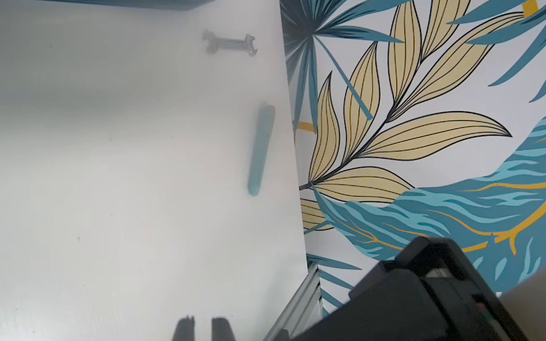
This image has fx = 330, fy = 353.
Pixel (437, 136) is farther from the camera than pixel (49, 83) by 43.9 cm.
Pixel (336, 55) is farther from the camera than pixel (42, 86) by 47.7 cm.
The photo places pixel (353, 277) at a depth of 76.0 cm.
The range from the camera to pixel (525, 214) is 63.1 cm.
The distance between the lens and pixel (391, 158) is 68.4 cm.
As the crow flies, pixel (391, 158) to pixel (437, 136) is 8.0 cm.
